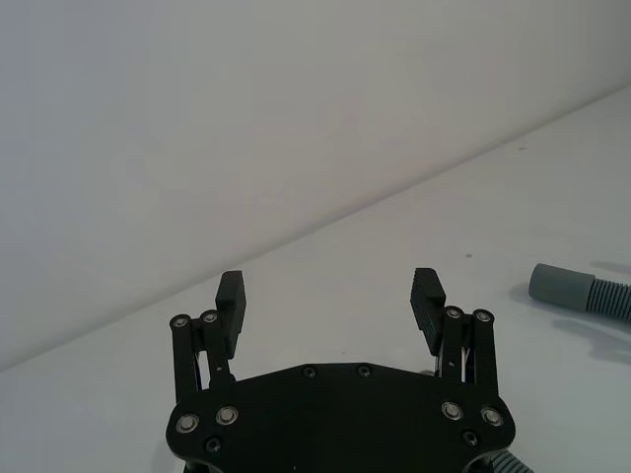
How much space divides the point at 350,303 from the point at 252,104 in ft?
0.736

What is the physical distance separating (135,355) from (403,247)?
0.962 ft

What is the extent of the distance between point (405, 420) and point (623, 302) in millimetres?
223

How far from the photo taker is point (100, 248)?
405 mm

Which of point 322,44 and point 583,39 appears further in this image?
point 583,39

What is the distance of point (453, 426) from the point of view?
0.106 m

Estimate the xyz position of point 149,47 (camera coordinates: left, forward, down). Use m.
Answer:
(0.146, 0.340, -0.168)

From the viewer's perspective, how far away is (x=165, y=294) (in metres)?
0.458

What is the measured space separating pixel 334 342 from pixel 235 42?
291mm

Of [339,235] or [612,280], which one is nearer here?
[612,280]

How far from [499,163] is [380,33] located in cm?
24.1

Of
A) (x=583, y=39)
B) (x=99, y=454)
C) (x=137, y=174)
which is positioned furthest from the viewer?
(x=583, y=39)

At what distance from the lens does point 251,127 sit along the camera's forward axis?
411mm

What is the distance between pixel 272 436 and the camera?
0.105 metres

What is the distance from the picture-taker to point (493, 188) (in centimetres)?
46.8

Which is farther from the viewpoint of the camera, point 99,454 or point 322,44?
point 322,44

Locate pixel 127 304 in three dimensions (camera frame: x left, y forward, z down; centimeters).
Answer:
(21.5, 44.4, 7.6)

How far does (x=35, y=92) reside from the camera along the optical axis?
0.325 metres

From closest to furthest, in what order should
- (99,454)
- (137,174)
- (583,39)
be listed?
(99,454) < (137,174) < (583,39)

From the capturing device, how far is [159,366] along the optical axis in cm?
36.3

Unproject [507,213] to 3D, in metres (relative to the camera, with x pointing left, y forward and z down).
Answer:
(-0.206, 0.413, -0.026)

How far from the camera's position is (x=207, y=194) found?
425 mm

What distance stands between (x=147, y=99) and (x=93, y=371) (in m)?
0.268
